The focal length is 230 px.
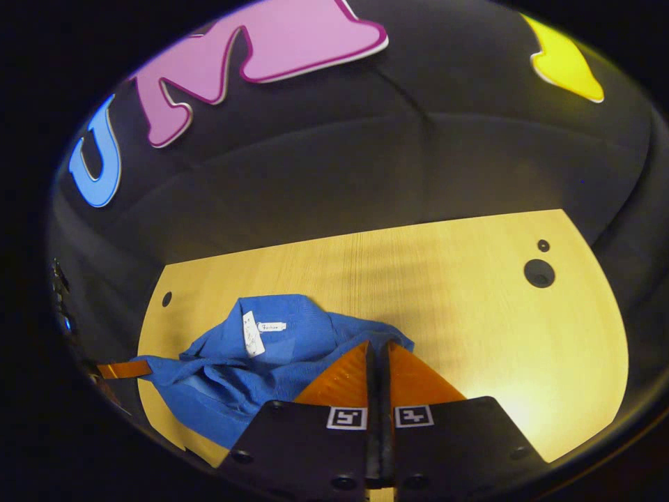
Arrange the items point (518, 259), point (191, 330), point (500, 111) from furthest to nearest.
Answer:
point (191, 330)
point (518, 259)
point (500, 111)

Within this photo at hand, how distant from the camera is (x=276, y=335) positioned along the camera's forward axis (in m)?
0.32

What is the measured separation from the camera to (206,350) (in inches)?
13.74

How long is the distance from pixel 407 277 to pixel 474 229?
15.6cm

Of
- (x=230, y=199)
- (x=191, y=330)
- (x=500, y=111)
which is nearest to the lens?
(x=500, y=111)

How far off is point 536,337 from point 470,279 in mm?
138

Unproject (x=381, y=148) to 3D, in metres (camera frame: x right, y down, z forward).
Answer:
(0.052, -0.143, 0.242)

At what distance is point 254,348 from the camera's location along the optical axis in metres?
0.32

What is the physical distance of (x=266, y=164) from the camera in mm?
275

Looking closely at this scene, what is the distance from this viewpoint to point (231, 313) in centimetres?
37.5

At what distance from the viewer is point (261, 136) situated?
0.23m

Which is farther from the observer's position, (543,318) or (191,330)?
(191,330)

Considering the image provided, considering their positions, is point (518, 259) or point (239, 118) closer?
point (239, 118)

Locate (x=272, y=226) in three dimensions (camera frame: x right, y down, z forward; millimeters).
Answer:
(-116, -52, 404)

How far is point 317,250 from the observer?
1.383 ft

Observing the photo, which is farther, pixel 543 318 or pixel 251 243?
pixel 251 243

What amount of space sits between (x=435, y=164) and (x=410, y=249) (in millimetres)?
158

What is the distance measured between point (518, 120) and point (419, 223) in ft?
0.85

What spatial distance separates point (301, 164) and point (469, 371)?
36.0 cm

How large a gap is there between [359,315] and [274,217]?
0.760 feet

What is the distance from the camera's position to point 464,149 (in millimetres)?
221

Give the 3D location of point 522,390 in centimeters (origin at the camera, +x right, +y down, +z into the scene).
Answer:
(21.1, 19.2, 14.1)

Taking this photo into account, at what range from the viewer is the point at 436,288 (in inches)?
11.18
